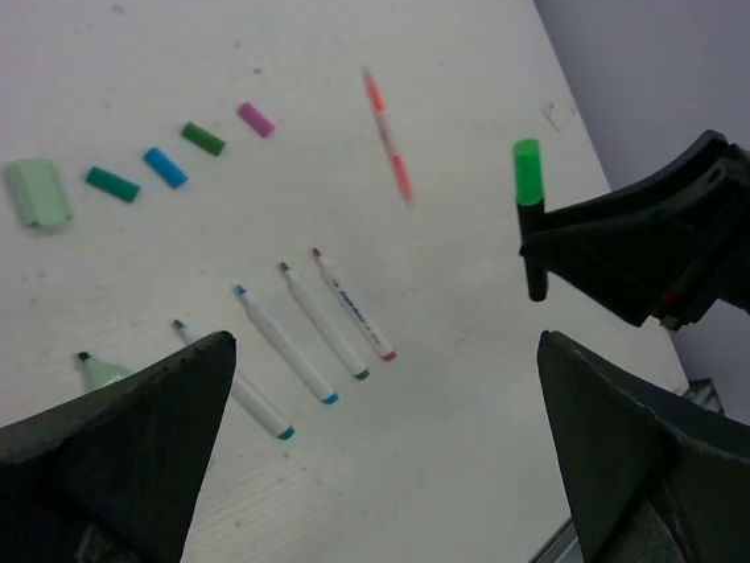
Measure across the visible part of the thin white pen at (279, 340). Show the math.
Physical size ≈ 11.2 cm
Edge pixels: (235, 289), (332, 402)
Size in the image = √((332 − 235)² + (402 − 289)²) = 149 px
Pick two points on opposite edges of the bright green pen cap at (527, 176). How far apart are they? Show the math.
Physical size ≈ 3.6 cm
Edge pixels: (525, 139), (530, 203)
Size in the image = √((530 − 525)² + (203 − 139)²) = 64 px
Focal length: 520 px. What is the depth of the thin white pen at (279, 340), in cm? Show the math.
Depth = focal length × physical size / size in the image = 520 × 11.2 / 149 = 39.1 cm
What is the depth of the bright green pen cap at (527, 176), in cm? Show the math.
Depth = focal length × physical size / size in the image = 520 × 3.6 / 64 = 29.2 cm
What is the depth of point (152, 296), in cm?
33.6
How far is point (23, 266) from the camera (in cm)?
29.7
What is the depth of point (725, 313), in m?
0.761
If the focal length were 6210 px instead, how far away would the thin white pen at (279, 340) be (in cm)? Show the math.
Depth = focal length × physical size / size in the image = 6210 × 11.2 / 149 = 466.8 cm
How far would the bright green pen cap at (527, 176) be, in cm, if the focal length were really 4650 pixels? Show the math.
Depth = focal length × physical size / size in the image = 4650 × 3.6 / 64 = 261.6 cm
